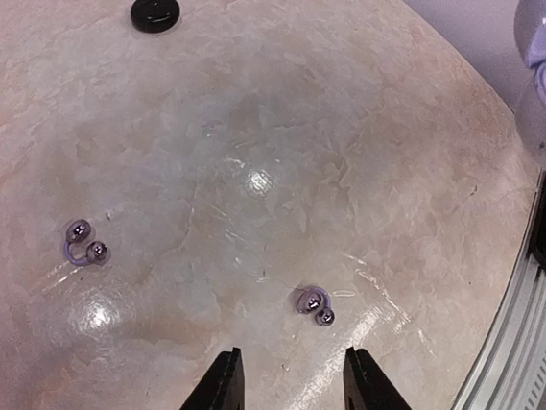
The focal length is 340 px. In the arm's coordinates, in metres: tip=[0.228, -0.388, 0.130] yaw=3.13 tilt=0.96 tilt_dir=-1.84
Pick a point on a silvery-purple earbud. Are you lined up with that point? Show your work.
Silvery-purple earbud: at (314, 299)
Going straight down, the gripper lands at: (229, 357)
Error right in the picture ≈ 0.060 m
Error up in the picture ≈ 0.042 m
Picture right, in the arm's axes = (cos(yaw), sin(yaw)) = (cos(3.13), sin(3.13)) = (-1.000, 0.012)
Picture up, in the arm's axes = (-sin(yaw), cos(yaw)) = (-0.012, -1.000)
Move = error right × picture right + error up × picture up = 0.060 × (-1.000, 0.012) + 0.042 × (-0.012, -1.000) = (-0.061, -0.041) m
Goal = tip + move = (0.228, -0.388) + (-0.061, -0.041) = (0.167, -0.429) m
Distance to move = √((-0.061)² + (-0.041)²) = 0.073 m
Lined up (within 0.02 m)? 0.073 ≥ 0.02, so no
